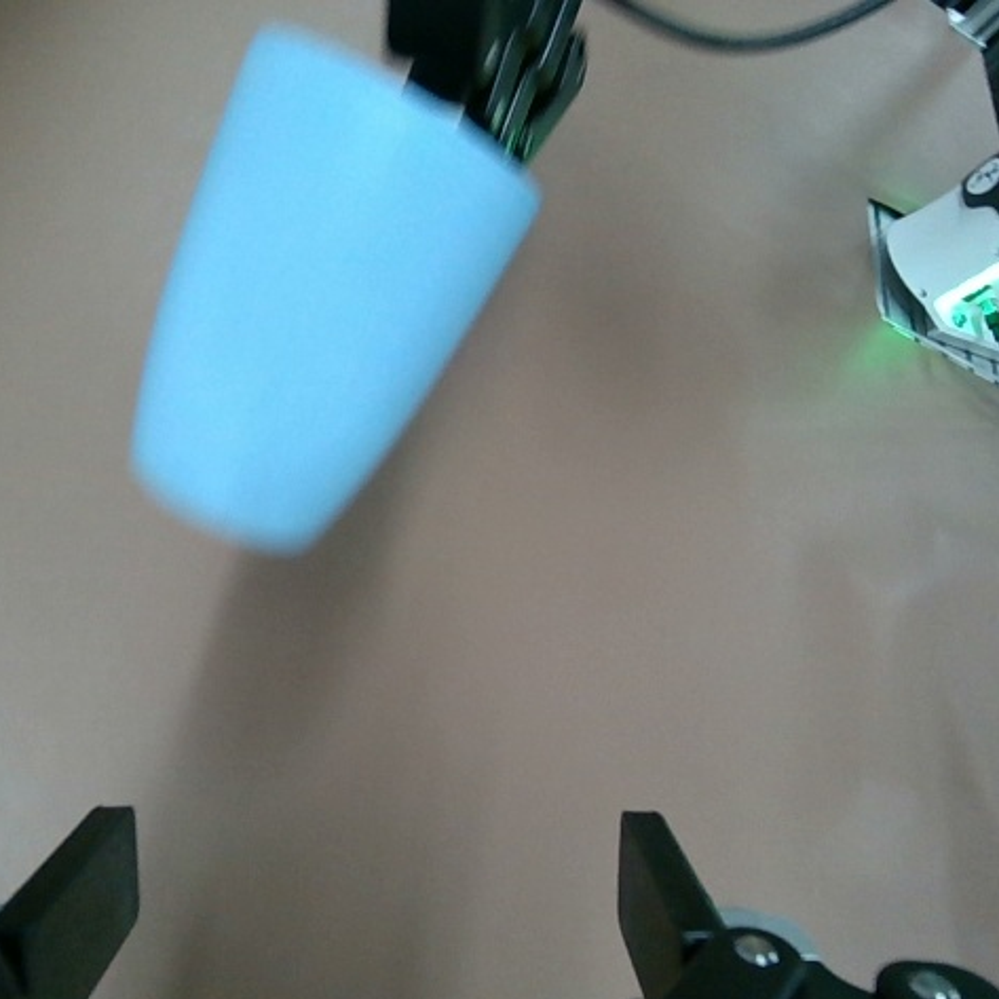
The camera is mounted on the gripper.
Question: Teleop here, how wide is the cup located at (324, 296) so I can set the jaws?
Answer: Approx. 9.1 centimeters.

Question: If you measured the cup located at (324, 296) with a tape, what would you get along its longest side?
Answer: Approx. 13.8 centimeters.

Question: camera to the cup located at (324, 296) distance pls
Answer: Approx. 22.7 centimeters.

